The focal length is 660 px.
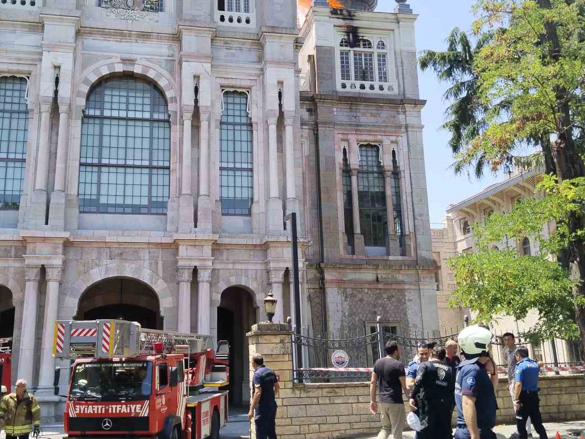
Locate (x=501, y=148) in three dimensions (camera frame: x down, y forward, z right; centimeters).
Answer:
(-167, 1568, 488)

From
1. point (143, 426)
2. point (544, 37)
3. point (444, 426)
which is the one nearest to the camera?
point (444, 426)

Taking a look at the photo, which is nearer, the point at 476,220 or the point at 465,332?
the point at 465,332

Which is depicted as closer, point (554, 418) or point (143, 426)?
point (143, 426)

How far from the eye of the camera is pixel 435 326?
2900 centimetres

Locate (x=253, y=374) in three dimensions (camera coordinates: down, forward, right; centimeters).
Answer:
(275, 1178, -71)

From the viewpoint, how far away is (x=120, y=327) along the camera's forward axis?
14384 millimetres

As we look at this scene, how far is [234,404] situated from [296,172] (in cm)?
1048

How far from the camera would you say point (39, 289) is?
23.6m

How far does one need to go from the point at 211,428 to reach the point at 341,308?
462 inches

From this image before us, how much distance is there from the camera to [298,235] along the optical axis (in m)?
26.0

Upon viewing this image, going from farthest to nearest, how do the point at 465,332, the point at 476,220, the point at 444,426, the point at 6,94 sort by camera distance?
the point at 476,220
the point at 6,94
the point at 444,426
the point at 465,332

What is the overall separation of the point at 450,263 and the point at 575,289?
8.93 feet

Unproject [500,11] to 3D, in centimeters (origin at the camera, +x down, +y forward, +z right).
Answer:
(-495, 1575, 493)

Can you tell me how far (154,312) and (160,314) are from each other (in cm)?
441

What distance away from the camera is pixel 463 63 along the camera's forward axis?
2843 cm

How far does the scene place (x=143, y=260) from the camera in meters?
24.7

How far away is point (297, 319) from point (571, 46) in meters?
12.0

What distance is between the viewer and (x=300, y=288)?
84.2ft

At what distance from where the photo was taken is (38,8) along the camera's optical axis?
26.3m

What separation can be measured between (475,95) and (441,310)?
39861 mm

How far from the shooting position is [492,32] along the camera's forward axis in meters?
16.5

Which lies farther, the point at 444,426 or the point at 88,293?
the point at 88,293
